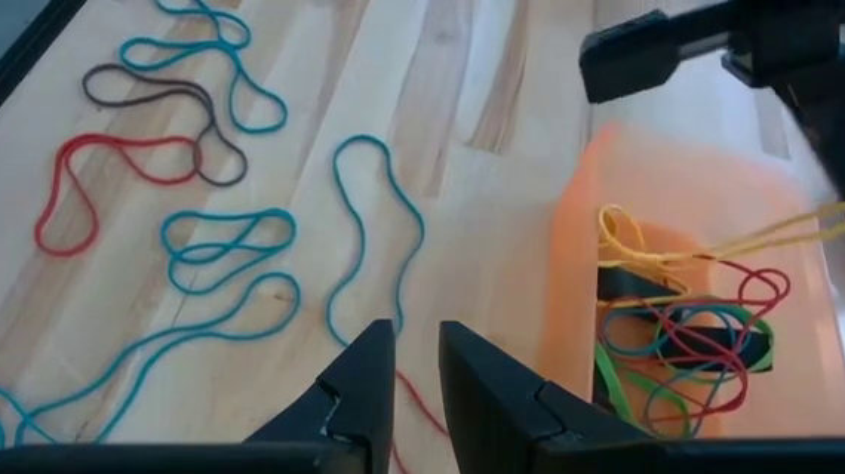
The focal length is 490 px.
Input: Looking at the gripper, is the orange bin at x=704, y=194 off to its left or its right?
Output: right
Input: With 400 mm more along my pointing direction, would I still be short of the orange bin at x=704, y=194?
Output: nope
